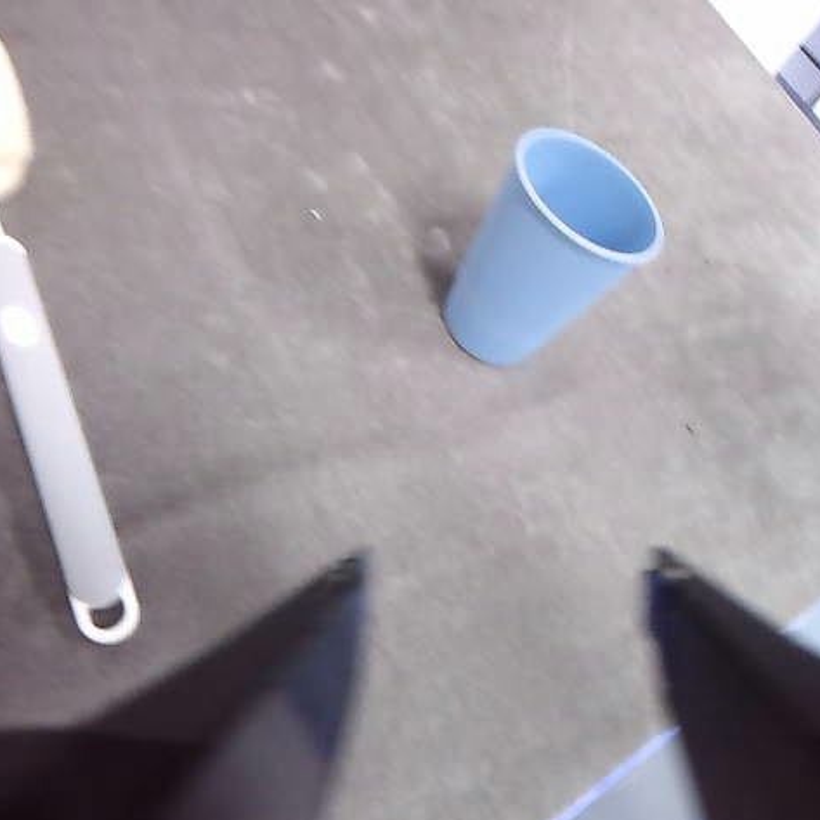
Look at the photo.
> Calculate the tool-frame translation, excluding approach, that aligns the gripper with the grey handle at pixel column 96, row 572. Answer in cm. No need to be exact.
Move 14 cm left and 7 cm down.
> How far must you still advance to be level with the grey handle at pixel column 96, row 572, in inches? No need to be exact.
Looks like 5 in.
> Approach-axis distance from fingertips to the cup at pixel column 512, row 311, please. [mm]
275 mm ahead.
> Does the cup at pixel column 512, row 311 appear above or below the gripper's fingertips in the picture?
The cup at pixel column 512, row 311 appears above the gripper's fingertips in the picture.
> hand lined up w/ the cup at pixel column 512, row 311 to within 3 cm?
yes
